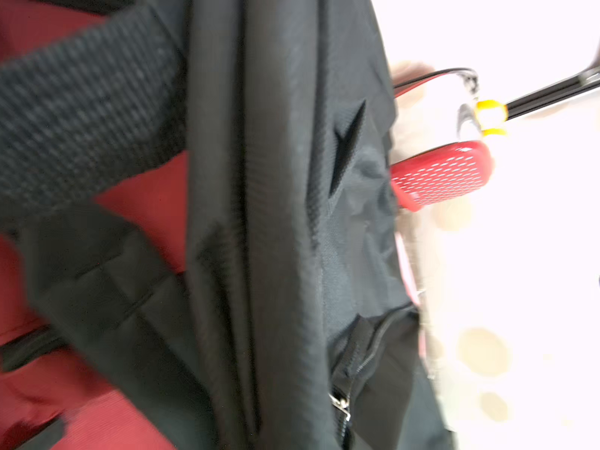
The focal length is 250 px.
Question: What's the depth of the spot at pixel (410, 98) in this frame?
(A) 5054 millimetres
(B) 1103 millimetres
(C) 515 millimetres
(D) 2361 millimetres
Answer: (C) 515 millimetres

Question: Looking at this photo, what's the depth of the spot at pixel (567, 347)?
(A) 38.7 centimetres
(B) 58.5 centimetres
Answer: (B) 58.5 centimetres

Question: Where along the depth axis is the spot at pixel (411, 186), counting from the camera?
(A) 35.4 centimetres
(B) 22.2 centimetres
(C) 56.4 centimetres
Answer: (C) 56.4 centimetres

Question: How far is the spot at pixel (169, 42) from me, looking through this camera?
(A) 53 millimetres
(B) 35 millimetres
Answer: (A) 53 millimetres

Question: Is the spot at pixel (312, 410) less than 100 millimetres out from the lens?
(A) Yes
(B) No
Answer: (A) Yes

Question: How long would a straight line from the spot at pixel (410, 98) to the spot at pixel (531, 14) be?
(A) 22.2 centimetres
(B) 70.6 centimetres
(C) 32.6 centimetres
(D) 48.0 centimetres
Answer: (A) 22.2 centimetres

